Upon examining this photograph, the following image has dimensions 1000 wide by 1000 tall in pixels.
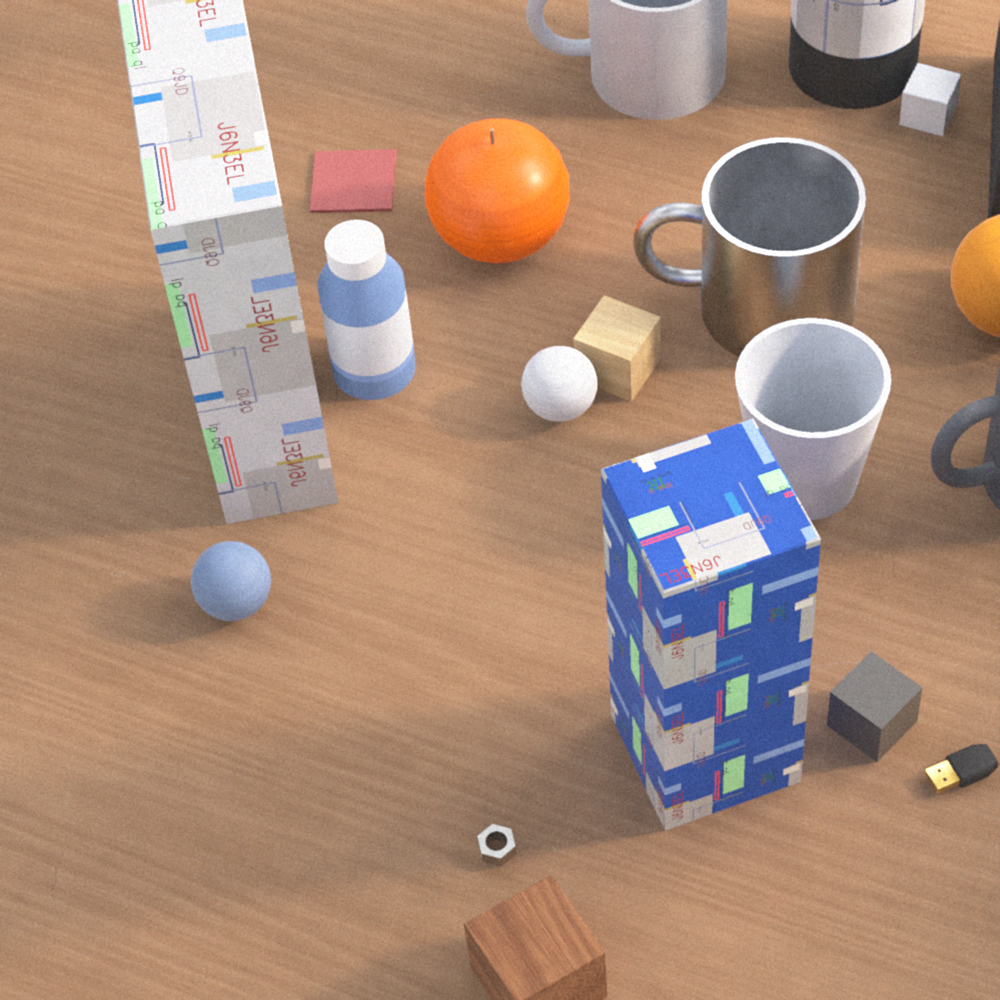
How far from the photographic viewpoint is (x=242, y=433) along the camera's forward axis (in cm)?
118.5

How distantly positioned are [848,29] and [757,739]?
0.464 m

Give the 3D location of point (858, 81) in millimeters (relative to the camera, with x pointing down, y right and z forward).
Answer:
(-241, 207, 1376)

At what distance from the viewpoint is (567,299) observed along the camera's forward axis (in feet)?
4.329

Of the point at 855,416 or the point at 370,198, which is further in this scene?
the point at 370,198

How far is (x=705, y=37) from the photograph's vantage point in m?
1.359

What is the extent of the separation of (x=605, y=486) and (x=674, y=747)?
0.134 metres

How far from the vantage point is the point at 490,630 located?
119.2 centimetres

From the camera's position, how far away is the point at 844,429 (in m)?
1.149

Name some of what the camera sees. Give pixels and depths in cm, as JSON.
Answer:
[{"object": "cup", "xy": [815, 398], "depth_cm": 122.6}, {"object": "cube", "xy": [874, 706], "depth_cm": 111.7}]

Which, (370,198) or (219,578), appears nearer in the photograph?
(219,578)

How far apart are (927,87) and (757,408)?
268 mm

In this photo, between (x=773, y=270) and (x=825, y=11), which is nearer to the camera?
(x=773, y=270)

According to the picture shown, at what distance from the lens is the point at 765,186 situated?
1287mm

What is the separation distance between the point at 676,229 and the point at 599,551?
22.6 centimetres

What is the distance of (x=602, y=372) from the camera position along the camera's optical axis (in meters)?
1.267

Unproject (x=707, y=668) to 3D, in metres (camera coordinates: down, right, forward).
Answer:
(0.072, 0.089, 1.018)

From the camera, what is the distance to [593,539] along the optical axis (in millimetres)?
1221
